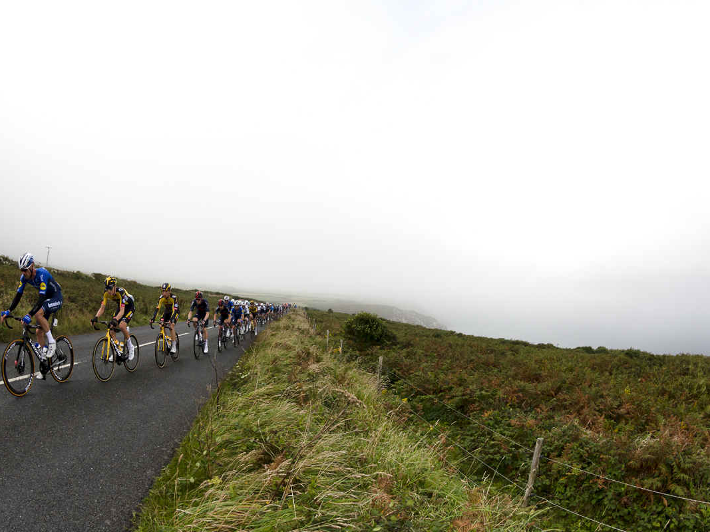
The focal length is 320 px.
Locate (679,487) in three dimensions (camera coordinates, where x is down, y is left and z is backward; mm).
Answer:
(2984, -4335, -4360)

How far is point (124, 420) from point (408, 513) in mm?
4877

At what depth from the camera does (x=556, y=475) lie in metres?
5.08

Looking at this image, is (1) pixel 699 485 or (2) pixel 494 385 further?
(2) pixel 494 385

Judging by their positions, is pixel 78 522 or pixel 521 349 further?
pixel 521 349

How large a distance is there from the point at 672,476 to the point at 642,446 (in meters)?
0.43

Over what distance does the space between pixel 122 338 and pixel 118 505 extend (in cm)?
897

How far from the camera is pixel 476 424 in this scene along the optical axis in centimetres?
665

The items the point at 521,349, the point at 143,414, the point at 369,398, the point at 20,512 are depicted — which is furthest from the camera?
the point at 521,349

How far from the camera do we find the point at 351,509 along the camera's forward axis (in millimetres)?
2964

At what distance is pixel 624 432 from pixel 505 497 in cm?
328

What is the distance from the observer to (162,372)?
28.4 ft

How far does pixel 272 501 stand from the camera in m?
2.93

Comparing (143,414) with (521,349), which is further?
(521,349)

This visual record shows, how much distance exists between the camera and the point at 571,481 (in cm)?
497

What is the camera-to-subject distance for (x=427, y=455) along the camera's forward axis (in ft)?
15.8

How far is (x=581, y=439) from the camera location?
212 inches

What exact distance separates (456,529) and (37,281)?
26.2 feet

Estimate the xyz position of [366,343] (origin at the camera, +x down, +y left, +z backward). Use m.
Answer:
(3.45, -0.49, -13.74)

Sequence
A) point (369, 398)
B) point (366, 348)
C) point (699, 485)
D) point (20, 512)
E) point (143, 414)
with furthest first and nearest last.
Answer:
point (366, 348) > point (369, 398) > point (143, 414) > point (699, 485) > point (20, 512)

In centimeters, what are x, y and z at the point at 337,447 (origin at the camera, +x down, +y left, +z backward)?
(237, 24, -406)

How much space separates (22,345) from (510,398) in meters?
10.1

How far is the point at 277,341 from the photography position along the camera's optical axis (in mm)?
12089
